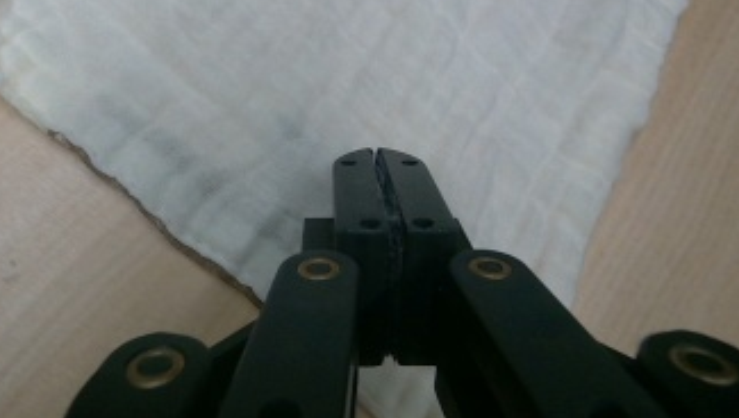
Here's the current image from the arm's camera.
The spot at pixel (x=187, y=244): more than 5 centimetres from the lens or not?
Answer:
yes
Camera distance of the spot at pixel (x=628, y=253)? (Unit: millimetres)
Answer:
124 millimetres
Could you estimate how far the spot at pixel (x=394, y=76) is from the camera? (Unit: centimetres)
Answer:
12.0 centimetres
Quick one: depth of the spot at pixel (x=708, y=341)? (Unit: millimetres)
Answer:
65 millimetres
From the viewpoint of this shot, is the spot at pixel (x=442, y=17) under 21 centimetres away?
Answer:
yes
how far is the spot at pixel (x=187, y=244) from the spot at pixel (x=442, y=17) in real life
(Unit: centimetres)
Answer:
8.4 centimetres
